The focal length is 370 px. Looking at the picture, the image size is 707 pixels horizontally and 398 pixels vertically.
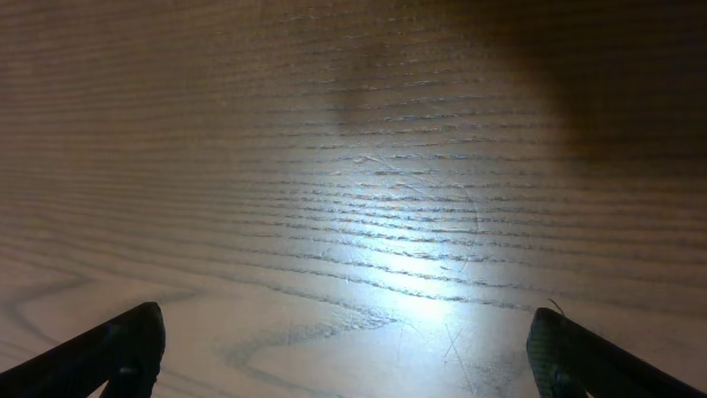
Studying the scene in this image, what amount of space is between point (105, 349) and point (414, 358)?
14.3cm

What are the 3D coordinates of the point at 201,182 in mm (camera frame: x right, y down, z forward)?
(-74, -8, 178)

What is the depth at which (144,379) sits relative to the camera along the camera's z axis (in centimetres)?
8.6

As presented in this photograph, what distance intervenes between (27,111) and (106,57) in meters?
0.068

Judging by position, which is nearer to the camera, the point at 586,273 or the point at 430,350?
the point at 586,273

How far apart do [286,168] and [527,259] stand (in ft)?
0.348

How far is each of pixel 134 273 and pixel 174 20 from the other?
146 millimetres

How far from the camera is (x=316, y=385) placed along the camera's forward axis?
0.677 ft

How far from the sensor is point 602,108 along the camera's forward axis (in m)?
0.123

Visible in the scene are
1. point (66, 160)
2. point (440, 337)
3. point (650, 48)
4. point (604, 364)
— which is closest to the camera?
point (604, 364)

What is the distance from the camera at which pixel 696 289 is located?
134 mm

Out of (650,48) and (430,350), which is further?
(430,350)

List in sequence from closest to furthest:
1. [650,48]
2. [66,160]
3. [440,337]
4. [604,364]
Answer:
[604,364], [650,48], [440,337], [66,160]

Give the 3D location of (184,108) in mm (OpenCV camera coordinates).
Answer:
(-77, -41, 166)

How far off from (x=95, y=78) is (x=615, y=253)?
23.6 cm

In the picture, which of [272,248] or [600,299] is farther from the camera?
[272,248]

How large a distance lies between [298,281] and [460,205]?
0.087m

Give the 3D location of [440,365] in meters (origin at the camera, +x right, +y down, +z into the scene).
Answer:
(0.042, 0.080, 0.178)

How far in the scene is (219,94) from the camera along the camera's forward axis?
159 millimetres

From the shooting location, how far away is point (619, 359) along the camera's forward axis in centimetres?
6.8

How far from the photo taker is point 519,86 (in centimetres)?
12.7

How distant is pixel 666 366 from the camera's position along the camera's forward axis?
0.483ft

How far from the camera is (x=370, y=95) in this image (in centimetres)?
14.2
